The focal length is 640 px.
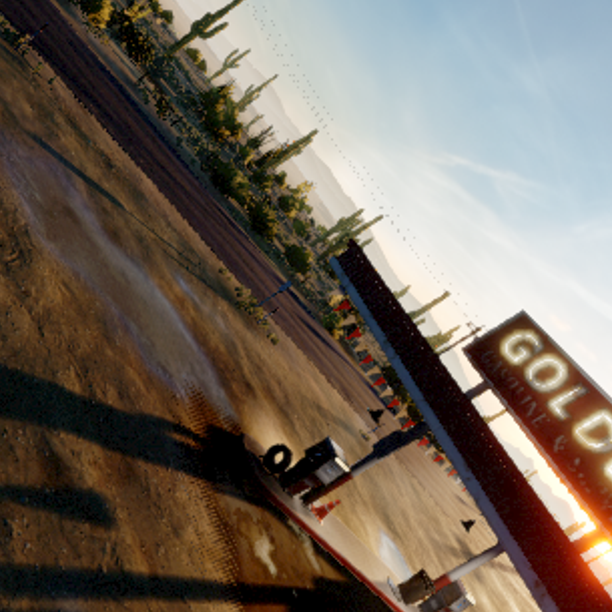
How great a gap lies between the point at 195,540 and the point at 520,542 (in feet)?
15.7

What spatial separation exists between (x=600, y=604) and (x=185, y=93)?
46148mm

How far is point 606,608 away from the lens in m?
8.46

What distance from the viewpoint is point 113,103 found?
2342 cm

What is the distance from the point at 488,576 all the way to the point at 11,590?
3600cm

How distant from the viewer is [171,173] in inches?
1002

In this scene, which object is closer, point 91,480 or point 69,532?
point 69,532

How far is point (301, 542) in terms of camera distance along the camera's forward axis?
15.1 metres

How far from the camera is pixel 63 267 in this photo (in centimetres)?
1168

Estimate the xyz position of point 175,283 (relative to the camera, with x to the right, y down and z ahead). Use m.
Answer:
(-3.68, -0.66, 17.49)

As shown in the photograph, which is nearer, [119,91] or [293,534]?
[293,534]

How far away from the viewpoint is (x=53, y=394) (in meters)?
8.98

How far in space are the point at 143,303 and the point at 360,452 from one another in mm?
14634

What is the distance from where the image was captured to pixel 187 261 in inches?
781

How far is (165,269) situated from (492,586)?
28750 millimetres

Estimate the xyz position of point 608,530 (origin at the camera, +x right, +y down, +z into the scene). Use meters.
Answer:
(4.63, 3.43, 11.03)

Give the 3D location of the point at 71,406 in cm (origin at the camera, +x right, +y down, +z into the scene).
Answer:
(-347, 144, 925)

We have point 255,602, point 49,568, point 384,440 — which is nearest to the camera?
point 49,568

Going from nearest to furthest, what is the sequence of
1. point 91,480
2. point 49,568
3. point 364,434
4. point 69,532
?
point 49,568 → point 69,532 → point 91,480 → point 364,434

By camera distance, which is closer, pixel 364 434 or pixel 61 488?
pixel 61 488

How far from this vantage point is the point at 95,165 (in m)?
17.0

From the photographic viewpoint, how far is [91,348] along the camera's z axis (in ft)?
35.9

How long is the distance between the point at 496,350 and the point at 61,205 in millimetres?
9759
